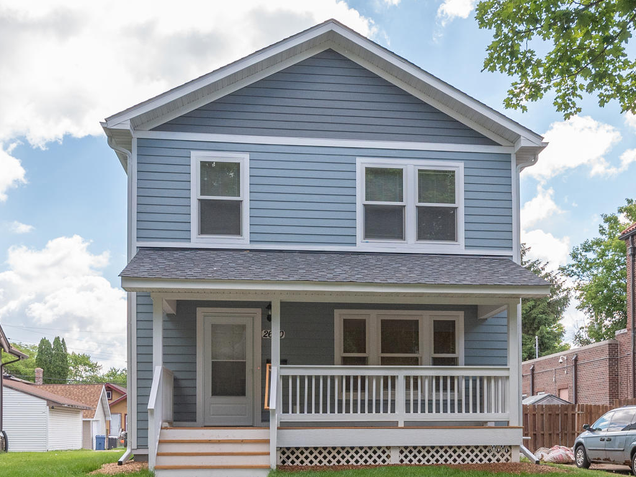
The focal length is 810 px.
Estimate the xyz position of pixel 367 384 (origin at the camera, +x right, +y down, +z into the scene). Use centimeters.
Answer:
(71, 212, 1171)

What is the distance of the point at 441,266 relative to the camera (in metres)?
13.4

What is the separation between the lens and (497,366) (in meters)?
13.0

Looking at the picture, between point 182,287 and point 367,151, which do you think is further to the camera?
point 367,151

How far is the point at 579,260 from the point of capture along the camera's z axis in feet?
134

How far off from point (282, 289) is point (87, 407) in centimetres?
3424

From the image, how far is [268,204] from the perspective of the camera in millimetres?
14019

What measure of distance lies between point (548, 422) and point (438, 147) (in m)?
9.76

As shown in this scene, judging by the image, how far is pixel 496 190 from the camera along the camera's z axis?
14.5 meters

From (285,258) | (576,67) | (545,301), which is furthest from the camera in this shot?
(545,301)

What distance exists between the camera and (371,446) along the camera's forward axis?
12.3m

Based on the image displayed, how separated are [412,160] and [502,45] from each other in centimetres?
345

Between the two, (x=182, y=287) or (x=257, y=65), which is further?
(x=257, y=65)

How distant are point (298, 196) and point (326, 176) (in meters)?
0.61

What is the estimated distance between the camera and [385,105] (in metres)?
14.5

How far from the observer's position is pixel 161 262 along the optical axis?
41.5ft

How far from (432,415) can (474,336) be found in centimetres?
243

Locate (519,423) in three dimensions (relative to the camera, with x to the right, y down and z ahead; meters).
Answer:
(3.17, 2.91, 12.63)

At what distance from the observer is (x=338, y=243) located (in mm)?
14060

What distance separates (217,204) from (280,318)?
224 centimetres

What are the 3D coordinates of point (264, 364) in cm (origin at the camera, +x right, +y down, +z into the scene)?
(-92, 215, 1382)

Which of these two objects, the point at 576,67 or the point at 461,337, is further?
the point at 461,337

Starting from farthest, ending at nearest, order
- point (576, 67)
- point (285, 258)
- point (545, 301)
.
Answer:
point (545, 301) > point (285, 258) > point (576, 67)
